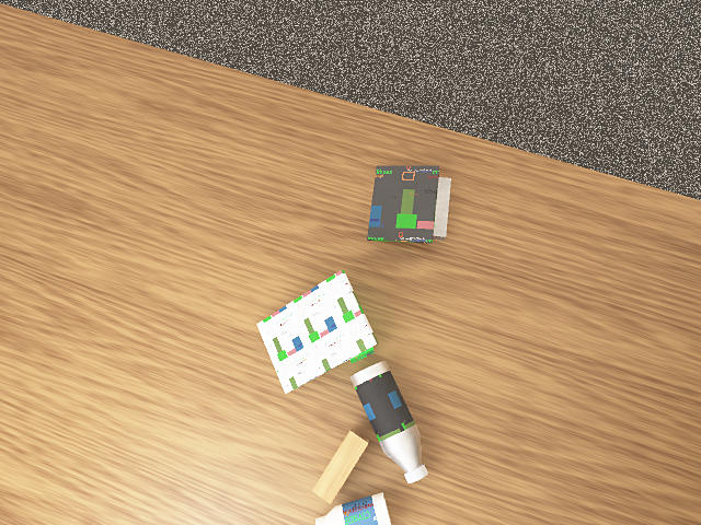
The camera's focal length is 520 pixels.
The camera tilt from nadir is 16°.
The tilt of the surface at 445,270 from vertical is 90°.
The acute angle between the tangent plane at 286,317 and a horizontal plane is 29°.
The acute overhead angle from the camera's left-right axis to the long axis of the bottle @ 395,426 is 65°.
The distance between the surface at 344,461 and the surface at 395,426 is 8.0 centimeters.
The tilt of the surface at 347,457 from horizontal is 0°.
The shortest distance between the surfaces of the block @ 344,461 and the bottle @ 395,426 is 1.2 centimeters.
